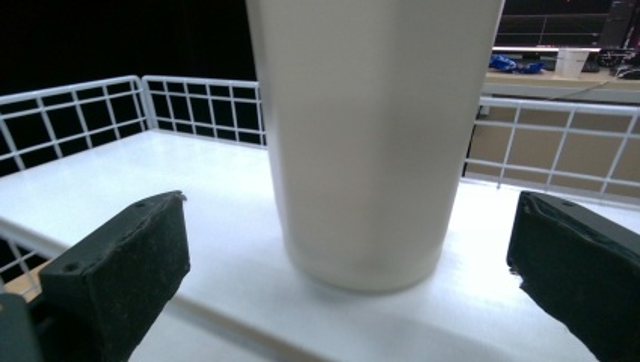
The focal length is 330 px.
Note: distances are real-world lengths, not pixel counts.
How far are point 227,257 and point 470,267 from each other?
0.330 ft

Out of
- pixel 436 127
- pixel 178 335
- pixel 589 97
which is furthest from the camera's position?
pixel 589 97

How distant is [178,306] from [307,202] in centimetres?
6.4

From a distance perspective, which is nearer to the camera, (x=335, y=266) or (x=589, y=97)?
(x=335, y=266)

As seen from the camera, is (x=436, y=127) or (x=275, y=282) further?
(x=275, y=282)

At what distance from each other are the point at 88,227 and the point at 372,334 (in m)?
0.147

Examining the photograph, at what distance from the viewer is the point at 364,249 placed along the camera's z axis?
10.8cm

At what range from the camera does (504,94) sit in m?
1.232

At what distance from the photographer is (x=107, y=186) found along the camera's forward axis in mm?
206

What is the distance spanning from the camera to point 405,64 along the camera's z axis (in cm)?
7.9

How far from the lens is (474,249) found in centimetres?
14.1

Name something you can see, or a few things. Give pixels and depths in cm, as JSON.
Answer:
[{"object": "shelf", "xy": [138, 187], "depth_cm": 20.2}, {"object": "cup", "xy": [373, 136], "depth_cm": 8.9}]

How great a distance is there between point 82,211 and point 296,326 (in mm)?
143

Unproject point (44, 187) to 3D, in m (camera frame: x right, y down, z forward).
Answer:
(-0.173, 0.004, 0.205)

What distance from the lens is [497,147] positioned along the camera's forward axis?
1.392 metres

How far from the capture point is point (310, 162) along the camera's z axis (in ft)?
0.324

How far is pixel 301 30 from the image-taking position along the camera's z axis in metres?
0.081

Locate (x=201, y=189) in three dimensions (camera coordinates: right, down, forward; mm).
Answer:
(-71, 4, 199)
